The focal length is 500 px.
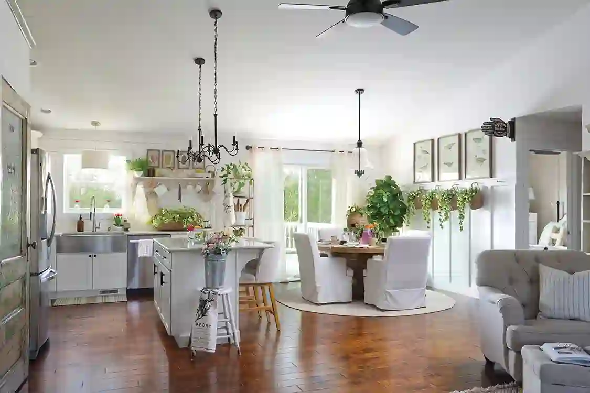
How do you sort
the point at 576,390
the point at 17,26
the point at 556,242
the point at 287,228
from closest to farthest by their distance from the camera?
the point at 576,390 < the point at 17,26 < the point at 556,242 < the point at 287,228

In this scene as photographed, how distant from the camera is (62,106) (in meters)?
6.40

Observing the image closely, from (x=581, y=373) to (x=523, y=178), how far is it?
382 centimetres

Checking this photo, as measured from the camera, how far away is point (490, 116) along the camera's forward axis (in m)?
6.44

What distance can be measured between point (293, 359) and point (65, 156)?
5.03 m

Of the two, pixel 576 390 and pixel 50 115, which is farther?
pixel 50 115

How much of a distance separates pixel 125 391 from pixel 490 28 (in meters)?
4.71

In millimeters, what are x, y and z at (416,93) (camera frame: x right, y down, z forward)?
(1632, -1395, 6730)

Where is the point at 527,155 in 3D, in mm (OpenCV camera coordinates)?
(2817, -492, 6043)

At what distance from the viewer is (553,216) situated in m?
6.17

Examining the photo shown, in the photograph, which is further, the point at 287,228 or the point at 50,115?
the point at 287,228

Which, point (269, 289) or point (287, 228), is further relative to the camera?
point (287, 228)

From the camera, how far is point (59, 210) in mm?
7211

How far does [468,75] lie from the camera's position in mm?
6305

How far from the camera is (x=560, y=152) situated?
6.19m

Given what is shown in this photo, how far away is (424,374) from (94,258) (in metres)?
4.77

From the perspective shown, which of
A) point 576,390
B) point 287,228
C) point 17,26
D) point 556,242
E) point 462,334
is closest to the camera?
point 576,390

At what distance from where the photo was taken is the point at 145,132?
298 inches

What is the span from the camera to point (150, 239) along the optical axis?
6.61m

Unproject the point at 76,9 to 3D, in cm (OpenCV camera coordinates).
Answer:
(-193, -165, 440)

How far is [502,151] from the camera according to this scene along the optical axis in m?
6.29

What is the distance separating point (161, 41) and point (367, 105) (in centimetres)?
312

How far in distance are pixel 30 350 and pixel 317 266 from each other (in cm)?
328
